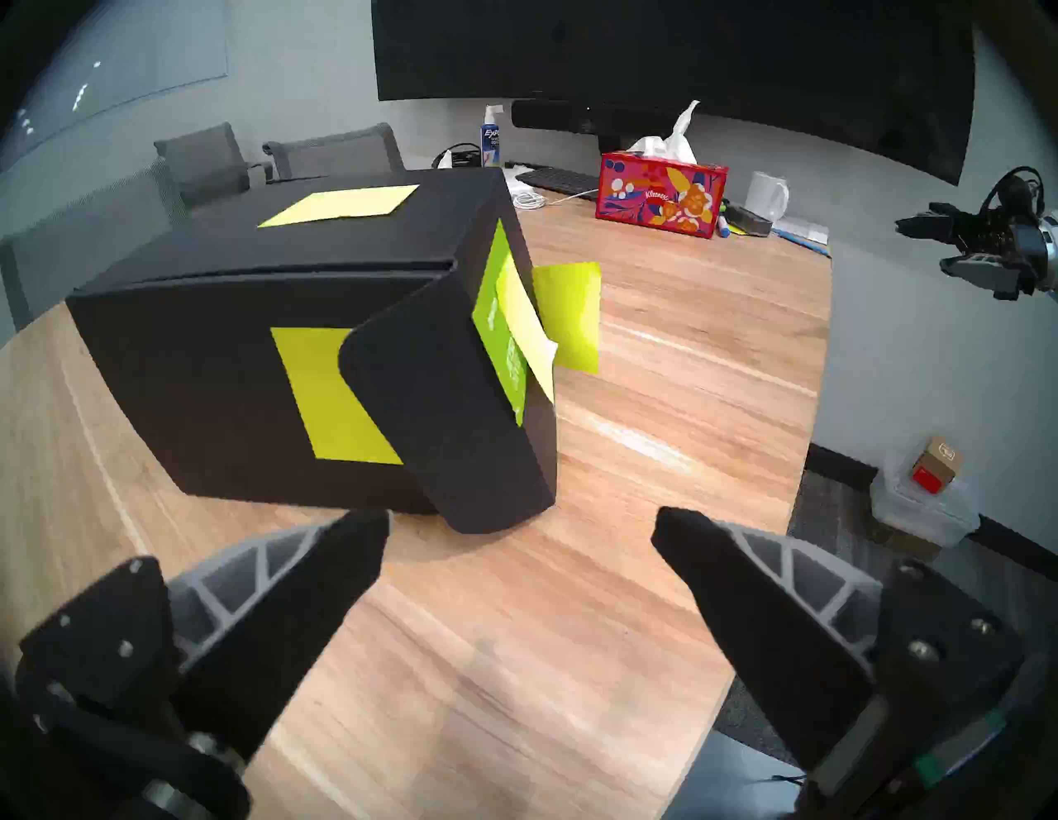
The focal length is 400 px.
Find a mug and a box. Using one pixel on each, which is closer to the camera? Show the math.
Mug: at (769, 194), depth ≈ 81.4 cm
Box: at (663, 194), depth ≈ 69.8 cm
Compare the depths: 69.8 < 81.4
Closer to the camera: box
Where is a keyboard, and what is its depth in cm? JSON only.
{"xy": [560, 180], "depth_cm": 98.5}
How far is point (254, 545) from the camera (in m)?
0.074
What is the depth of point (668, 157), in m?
0.699
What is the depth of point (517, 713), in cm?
16.6
